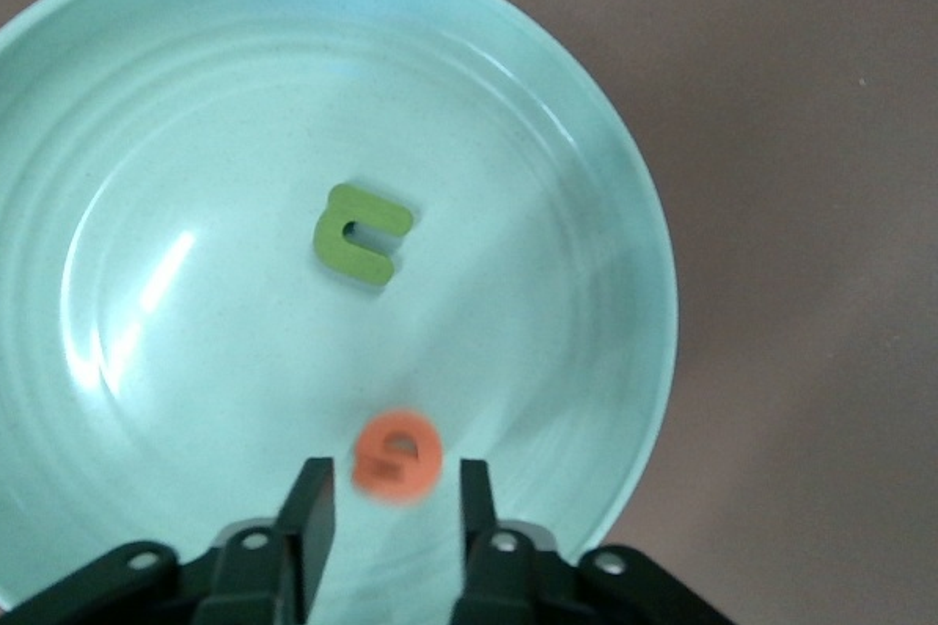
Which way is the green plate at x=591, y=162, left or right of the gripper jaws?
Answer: The green plate at x=591, y=162? right.
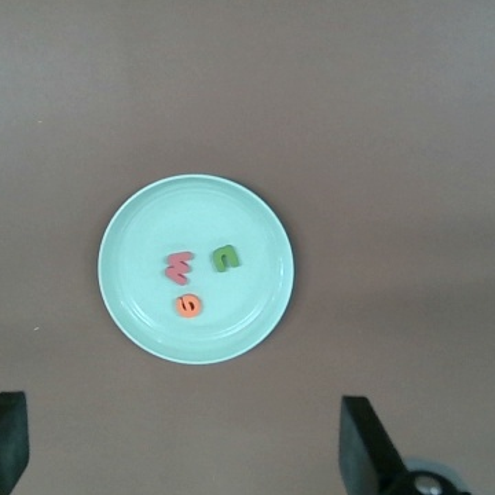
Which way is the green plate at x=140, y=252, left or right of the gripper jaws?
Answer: The green plate? left.
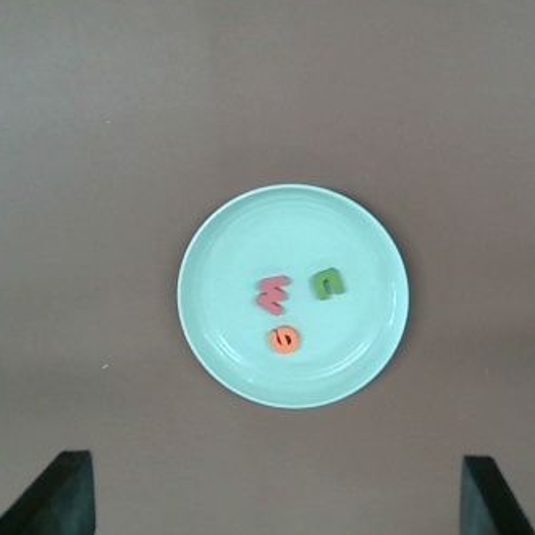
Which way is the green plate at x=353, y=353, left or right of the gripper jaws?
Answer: The green plate? right.
